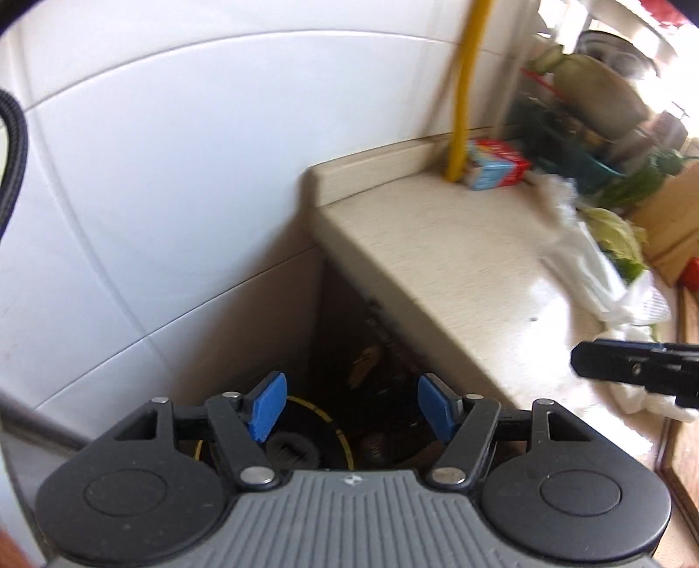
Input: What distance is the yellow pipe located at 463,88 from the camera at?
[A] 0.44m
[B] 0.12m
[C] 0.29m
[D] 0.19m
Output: C
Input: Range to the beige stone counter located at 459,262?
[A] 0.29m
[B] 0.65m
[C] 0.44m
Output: A
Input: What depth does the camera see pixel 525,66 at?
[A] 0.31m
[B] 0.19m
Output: A
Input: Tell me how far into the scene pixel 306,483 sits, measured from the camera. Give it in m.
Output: 0.06m
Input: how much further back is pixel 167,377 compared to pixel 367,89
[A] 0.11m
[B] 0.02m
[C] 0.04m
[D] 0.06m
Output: A
